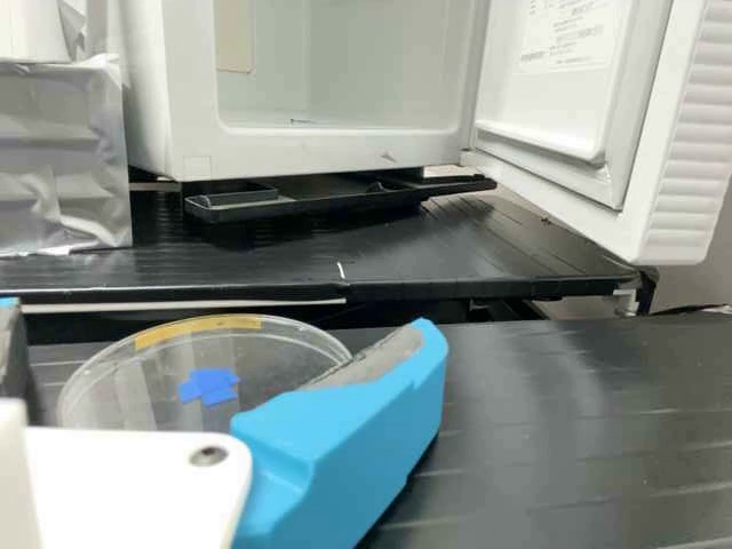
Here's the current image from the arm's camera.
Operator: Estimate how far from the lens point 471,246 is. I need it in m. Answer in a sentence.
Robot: Relative to the camera, point 471,246 sits at a depth of 0.371m.
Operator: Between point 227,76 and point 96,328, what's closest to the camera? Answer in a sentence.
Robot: Weighing point 227,76 against point 96,328 for camera distance, the nearer is point 96,328.
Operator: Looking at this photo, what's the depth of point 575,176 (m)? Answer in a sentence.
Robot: Point 575,176 is at a depth of 0.295m.
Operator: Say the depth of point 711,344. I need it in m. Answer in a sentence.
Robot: From the viewpoint of this photo, point 711,344 is 0.236m away.
